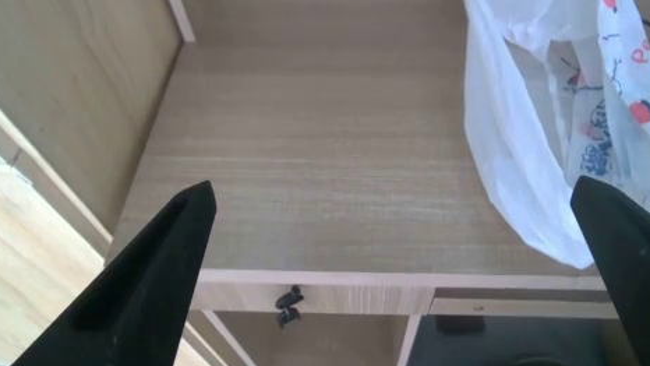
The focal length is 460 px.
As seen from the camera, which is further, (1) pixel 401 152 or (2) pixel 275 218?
(1) pixel 401 152

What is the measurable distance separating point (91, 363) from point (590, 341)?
1.22m

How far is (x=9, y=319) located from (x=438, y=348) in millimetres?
827

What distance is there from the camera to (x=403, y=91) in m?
0.55

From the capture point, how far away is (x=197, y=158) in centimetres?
49.6

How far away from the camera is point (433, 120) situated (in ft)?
1.70

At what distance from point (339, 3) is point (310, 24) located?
2.40 inches

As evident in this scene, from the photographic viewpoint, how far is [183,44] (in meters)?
0.61

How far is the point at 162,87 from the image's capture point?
565 millimetres

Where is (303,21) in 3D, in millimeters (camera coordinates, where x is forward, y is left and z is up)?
(636, 30, 213)

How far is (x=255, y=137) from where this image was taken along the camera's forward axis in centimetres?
51.2

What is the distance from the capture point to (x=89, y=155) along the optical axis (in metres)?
0.44

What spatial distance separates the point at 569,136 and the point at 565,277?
17.0cm

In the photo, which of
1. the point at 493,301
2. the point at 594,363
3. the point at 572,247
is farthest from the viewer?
the point at 594,363

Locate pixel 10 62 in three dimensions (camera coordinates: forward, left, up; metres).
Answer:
(0.345, 0.224, 0.085)

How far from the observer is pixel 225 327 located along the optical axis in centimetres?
65.2

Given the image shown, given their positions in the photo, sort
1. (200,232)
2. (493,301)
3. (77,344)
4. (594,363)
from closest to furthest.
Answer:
(77,344) → (200,232) → (493,301) → (594,363)

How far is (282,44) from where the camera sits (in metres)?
0.61

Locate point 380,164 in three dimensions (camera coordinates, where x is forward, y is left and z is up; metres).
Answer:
(0.482, -0.056, 0.019)

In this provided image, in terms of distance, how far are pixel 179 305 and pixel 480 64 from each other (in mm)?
392

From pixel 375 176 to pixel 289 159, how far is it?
0.09m

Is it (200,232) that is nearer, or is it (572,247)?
(200,232)
